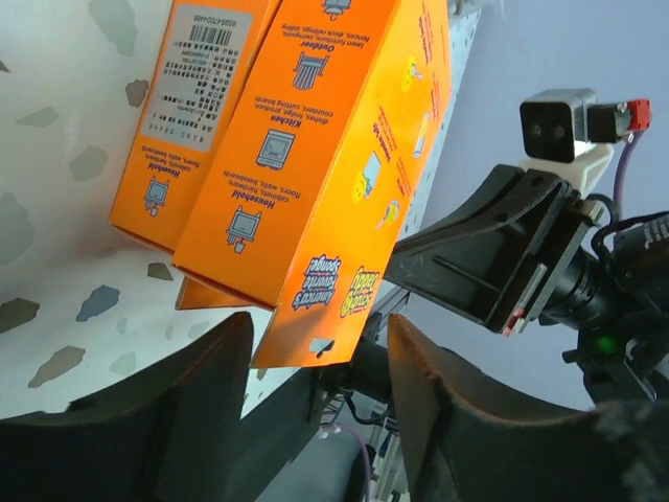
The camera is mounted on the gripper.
Operator: Range to point (202, 47), in inches?
Robot: roughly 5.7 inches
Operator: Point (396, 227) and point (177, 454): which is further from the camera?
Robot: point (396, 227)
Operator: How far does point (371, 272) sit from point (625, 73), in inches?
Robot: roughly 24.2 inches
Operator: Who is nearer to the camera, point (625, 73) or point (322, 255)?
Robot: point (322, 255)
